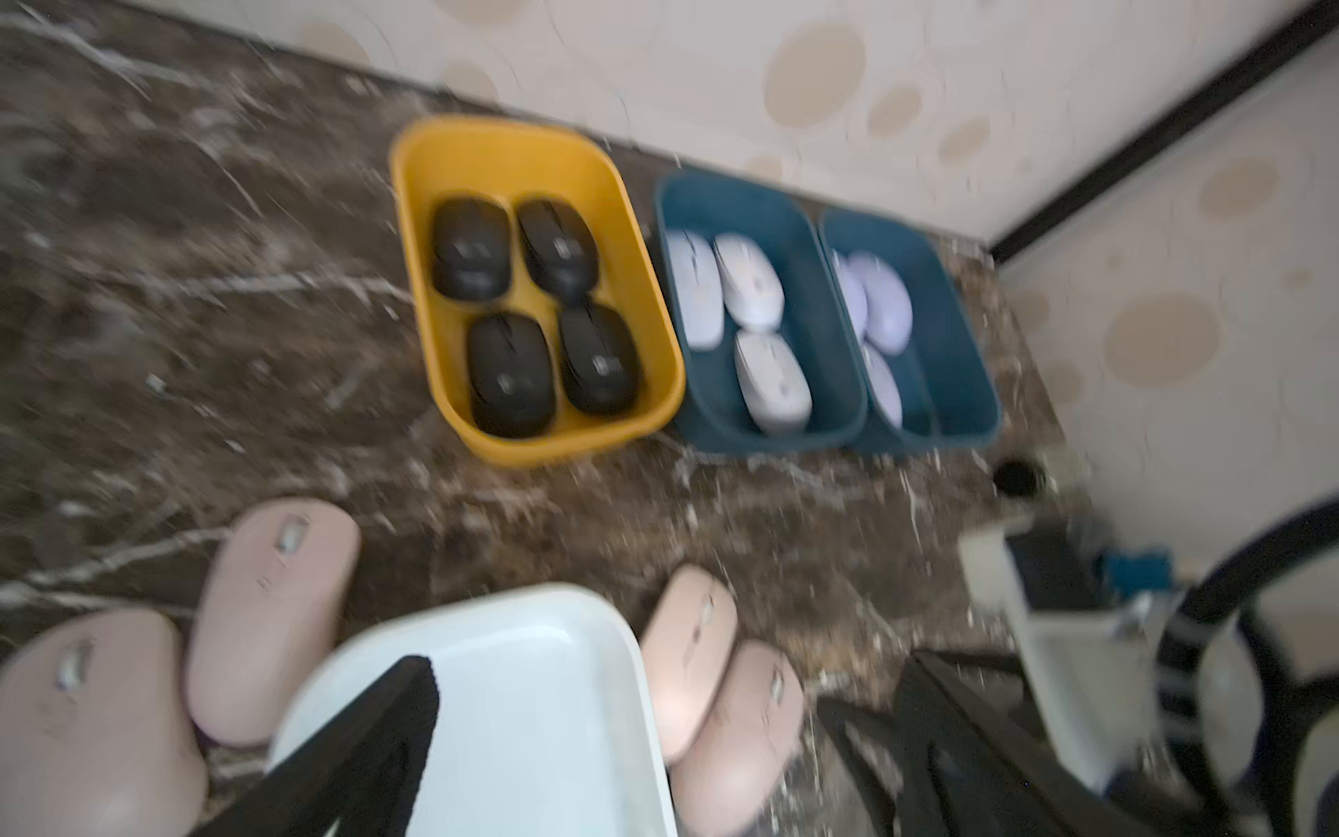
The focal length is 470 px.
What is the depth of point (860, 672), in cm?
36.7
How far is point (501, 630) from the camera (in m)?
0.28
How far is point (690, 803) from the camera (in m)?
0.28
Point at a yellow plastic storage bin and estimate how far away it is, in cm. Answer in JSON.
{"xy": [509, 161], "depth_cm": 37.6}
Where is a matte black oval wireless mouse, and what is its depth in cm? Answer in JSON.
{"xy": [555, 234], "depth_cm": 37.5}
